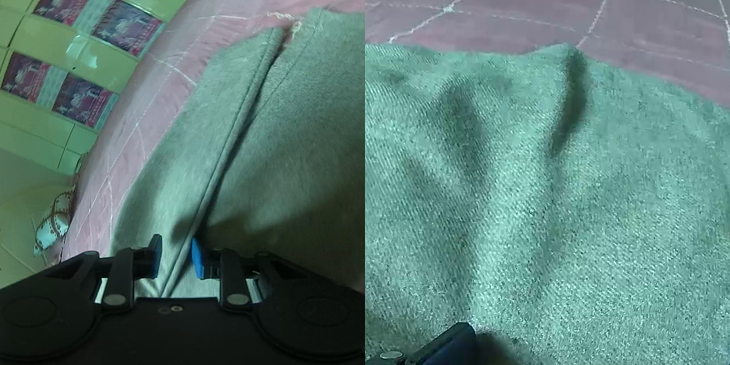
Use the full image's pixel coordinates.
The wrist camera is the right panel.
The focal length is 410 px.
Judging by eye, the pants located at (x=552, y=213) are 7 in from the camera.
In this image, the depth of the spot at (x=718, y=273) is roughly 7 in.
The spot at (x=702, y=341) has a depth from the camera of 6 in.
Between the spot at (x=723, y=151) and the spot at (x=599, y=332), the greater distance from the camera belongs to the spot at (x=723, y=151).
The spot at (x=429, y=209) has a depth from the camera of 7 in.
The spot at (x=459, y=118) is at a depth of 9 in.
Measured from the camera, the spot at (x=635, y=160) is 9 in away.
